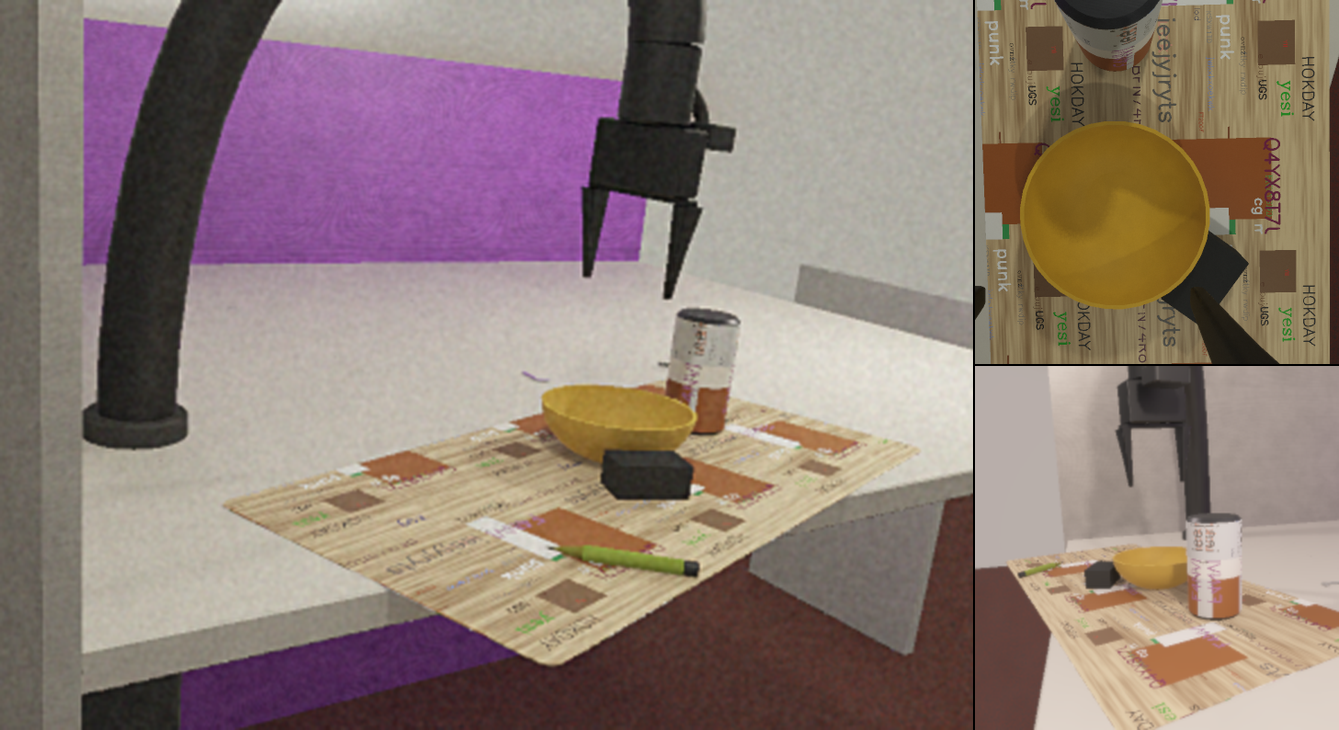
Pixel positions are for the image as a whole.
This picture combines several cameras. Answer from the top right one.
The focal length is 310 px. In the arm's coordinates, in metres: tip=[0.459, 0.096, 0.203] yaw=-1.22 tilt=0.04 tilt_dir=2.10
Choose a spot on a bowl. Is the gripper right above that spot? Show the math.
Bowl: pixel (1114, 215)
Where the gripper would land: (1109, 207)
Error right in the picture ≈ 0.005 m
Error up in the picture ≈ -0.008 m
Picture right, in the arm's axes = (cos(yaw), sin(yaw)) = (cos(-1.22), sin(-1.22)) = (0.344, -0.939)
Picture up, in the arm's axes = (-sin(yaw), cos(yaw)) = (0.939, 0.344)
Move = error right × picture right + error up × picture up = 0.005 × (0.344, -0.939) + (-0.008) × (0.939, 0.344) = (-0.006, -0.007) m
Target = tip + move = (0.459, 0.096) + (-0.006, -0.007) = (0.453, 0.089) m
Length of the move = √((-0.006)² + (-0.007)²) = 0.009 m
Lined up (within 0.02 m)? 0.009 < 0.02, so yes
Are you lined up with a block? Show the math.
Block: pixel (1209, 275)
Where the gripper would land: (1109, 207)
Error right in the picture ≈ 0.084 m
Error up in the picture ≈ -0.050 m
Picture right, in the arm's axes = (cos(yaw), sin(yaw)) = (cos(-1.22), sin(-1.22)) = (0.344, -0.939)
Picture up, in the arm's axes = (-sin(yaw), cos(yaw)) = (0.939, 0.344)
Move = error right × picture right + error up × picture up = 0.084 × (0.344, -0.939) + (-0.050) × (0.939, 0.344) = (-0.018, -0.096) m
Target = tip + move = (0.459, 0.096) + (-0.018, -0.096) = (0.441, 0.000) m
Length of the move = √((-0.018)² + (-0.096)²) = 0.098 m
Lined up (within 0.02 m)? 0.098 ≥ 0.02, so no
